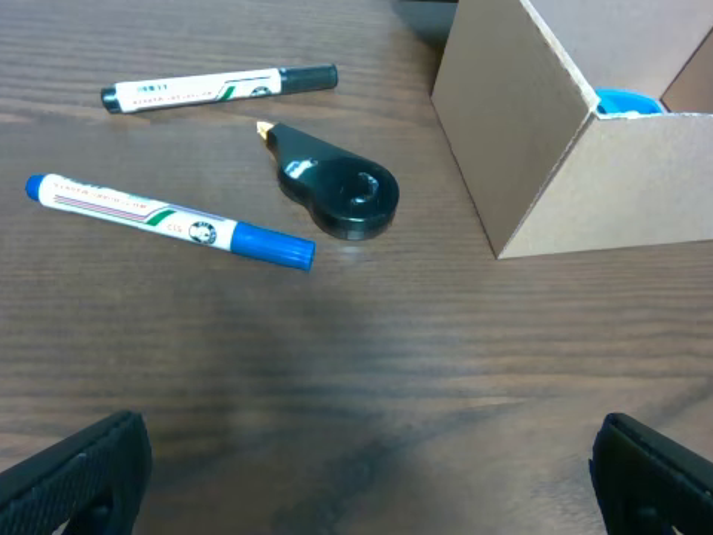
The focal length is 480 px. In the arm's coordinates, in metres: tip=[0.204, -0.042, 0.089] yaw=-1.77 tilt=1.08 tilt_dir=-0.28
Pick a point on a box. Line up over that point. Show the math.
Box: at (587, 179)
Spot straight below the gripper: (321, 518)
Offset right in the image ≈ 0.103 m
Offset up in the image ≈ 0.128 m
Image right, in the arm's axes = (cos(yaw), sin(yaw)) = (cos(-1.77), sin(-1.77)) = (-0.198, -0.980)
Image up, in the arm's axes = (-sin(yaw), cos(yaw)) = (0.980, -0.198)
Move = offset right × image right + offset up × image up = 0.103 × (-0.198, -0.980) + 0.128 × (0.980, -0.198) = (0.105, -0.126) m
Target = tip + move = (0.204, -0.042) + (0.105, -0.126) = (0.309, -0.168) m
Length of the move = √(0.105² + (-0.126)²) = 0.164 m
Lined up already (within 0.02 m)? 0.164 ≥ 0.02, so no
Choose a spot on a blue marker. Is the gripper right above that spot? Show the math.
Blue marker: at (153, 216)
Spot straight below the gripper: (321, 518)
Offset right in the image ≈ -0.088 m
Offset up in the image ≈ 0.123 m
Image right, in the arm's axes = (cos(yaw), sin(yaw)) = (cos(-1.77), sin(-1.77)) = (-0.198, -0.980)
Image up, in the arm's axes = (-sin(yaw), cos(yaw)) = (0.980, -0.198)
Move = offset right × image right + offset up × image up = -0.088 × (-0.198, -0.980) + 0.123 × (0.980, -0.198) = (0.138, 0.062) m
Target = tip + move = (0.204, -0.042) + (0.138, 0.062) = (0.342, 0.020) m
Length of the move = √(0.138² + 0.062²) = 0.151 m
Lined up (within 0.02 m)? 0.151 ≥ 0.02, so no
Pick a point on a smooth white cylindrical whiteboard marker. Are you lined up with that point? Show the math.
Smooth white cylindrical whiteboard marker: at (131, 97)
Spot straight below the gripper: (321, 518)
Offset right in the image ≈ -0.121 m
Offset up in the image ≈ 0.205 m
Image right, in the arm's axes = (cos(yaw), sin(yaw)) = (cos(-1.77), sin(-1.77)) = (-0.198, -0.980)
Image up, in the arm's axes = (-sin(yaw), cos(yaw)) = (0.980, -0.198)
Move = offset right × image right + offset up × image up = -0.121 × (-0.198, -0.980) + 0.205 × (0.980, -0.198) = (0.225, 0.078) m
Target = tip + move = (0.204, -0.042) + (0.225, 0.078) = (0.429, 0.036) m
Length of the move = √(0.225² + 0.078²) = 0.238 m
Lined up (within 0.02 m)? 0.238 ≥ 0.02, so no
